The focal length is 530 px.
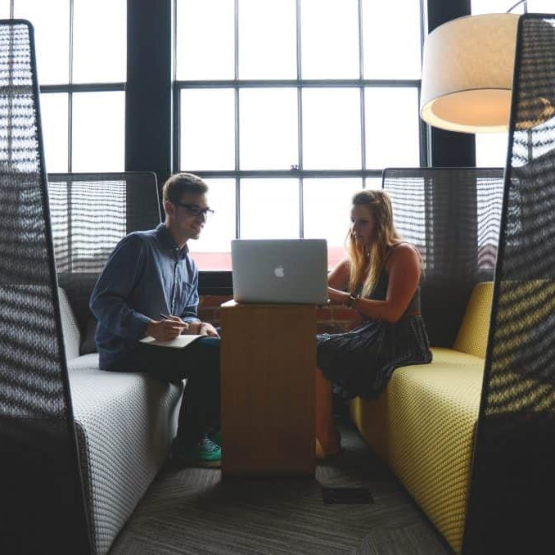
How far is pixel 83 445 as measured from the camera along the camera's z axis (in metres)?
1.24

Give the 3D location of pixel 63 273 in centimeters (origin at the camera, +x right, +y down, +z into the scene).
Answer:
(-109, -2, 269)

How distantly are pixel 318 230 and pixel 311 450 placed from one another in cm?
148

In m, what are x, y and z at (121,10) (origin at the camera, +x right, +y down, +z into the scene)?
(-0.95, -1.62, 3.21)

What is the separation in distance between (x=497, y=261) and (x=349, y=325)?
6.24ft

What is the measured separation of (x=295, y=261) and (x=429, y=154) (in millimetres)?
1601

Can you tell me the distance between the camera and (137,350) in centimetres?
202

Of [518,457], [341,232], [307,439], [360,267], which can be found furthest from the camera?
[341,232]

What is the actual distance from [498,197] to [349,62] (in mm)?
1214

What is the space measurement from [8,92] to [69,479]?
0.85 meters

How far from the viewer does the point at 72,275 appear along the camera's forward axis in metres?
2.70

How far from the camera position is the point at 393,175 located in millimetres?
2826

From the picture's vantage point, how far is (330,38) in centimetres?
319

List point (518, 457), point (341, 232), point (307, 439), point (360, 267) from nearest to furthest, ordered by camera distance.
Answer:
point (518, 457) < point (307, 439) < point (360, 267) < point (341, 232)

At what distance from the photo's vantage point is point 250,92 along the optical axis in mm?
3180

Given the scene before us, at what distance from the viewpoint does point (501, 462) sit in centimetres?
115

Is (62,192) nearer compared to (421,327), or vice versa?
(421,327)

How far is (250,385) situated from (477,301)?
1307mm

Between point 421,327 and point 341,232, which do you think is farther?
point 341,232

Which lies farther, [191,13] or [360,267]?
[191,13]

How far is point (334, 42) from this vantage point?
3.19 m

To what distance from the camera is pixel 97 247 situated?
2.73 m

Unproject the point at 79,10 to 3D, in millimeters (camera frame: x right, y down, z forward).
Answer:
(-1202, -1625, 3217)
